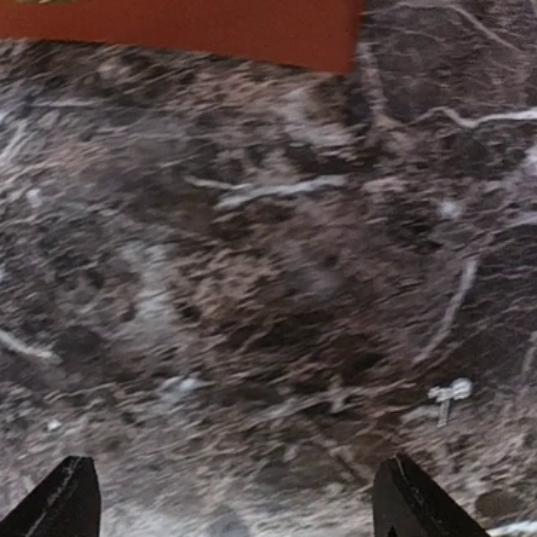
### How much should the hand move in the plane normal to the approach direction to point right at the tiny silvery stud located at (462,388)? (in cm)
To line the gripper up with the tiny silvery stud located at (462,388) in its own frame, it should move 7.7cm right and 2.4cm down.

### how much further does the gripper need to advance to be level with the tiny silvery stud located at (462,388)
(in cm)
Something like 5.0cm.

